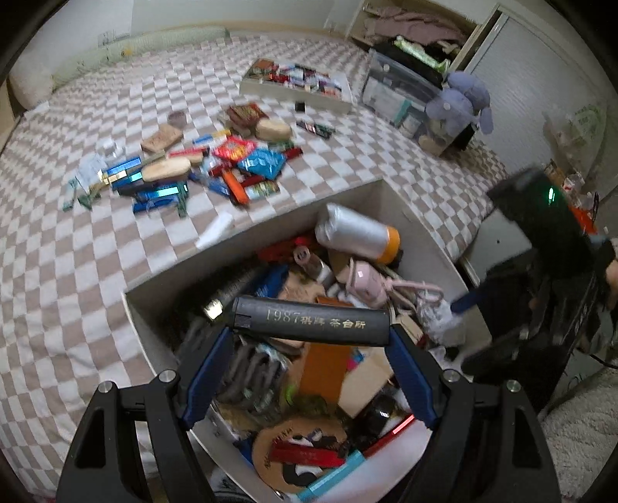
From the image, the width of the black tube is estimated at 0.7 in.
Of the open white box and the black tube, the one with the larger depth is the open white box.
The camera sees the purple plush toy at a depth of 16.9 in.
